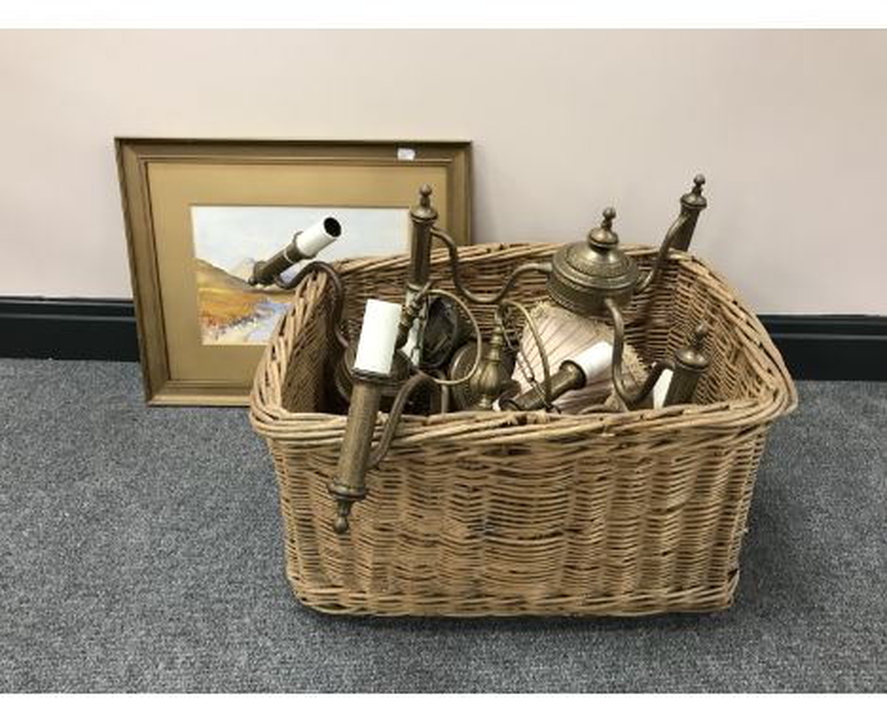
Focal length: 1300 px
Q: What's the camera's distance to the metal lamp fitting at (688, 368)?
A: 1.2 meters
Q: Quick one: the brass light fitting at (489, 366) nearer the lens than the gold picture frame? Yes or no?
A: yes
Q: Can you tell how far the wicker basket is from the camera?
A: 1.2 meters
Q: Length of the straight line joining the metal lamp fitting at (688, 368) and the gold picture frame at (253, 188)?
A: 0.6 meters
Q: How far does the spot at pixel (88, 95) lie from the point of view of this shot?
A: 1.6 meters
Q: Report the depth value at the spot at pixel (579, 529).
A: 1.3 meters
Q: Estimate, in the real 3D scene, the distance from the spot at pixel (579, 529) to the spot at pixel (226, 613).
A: 0.4 meters
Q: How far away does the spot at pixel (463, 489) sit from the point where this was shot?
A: 1.2 meters
